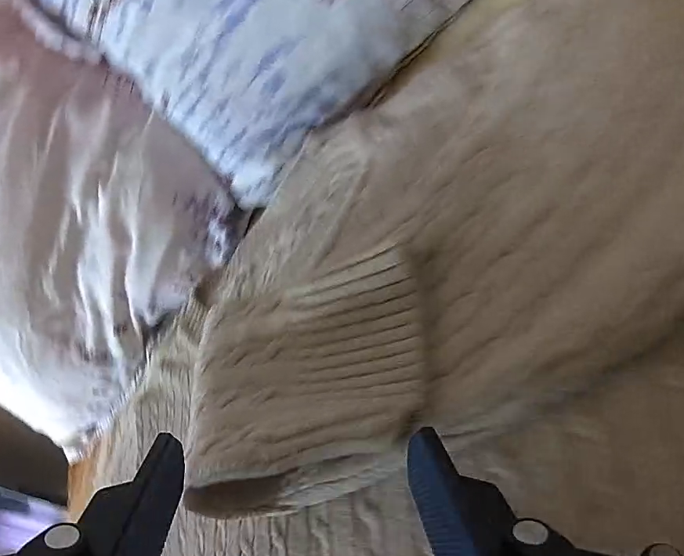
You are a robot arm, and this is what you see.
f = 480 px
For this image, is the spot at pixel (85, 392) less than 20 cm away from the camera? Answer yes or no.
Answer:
No.
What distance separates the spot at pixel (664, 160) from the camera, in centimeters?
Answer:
11.2 cm from the camera.
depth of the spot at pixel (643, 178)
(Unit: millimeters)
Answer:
Approximately 118 mm.
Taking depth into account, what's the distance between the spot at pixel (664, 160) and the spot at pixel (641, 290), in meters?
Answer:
approx 0.039 m
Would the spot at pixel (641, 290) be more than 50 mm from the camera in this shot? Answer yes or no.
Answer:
Yes.
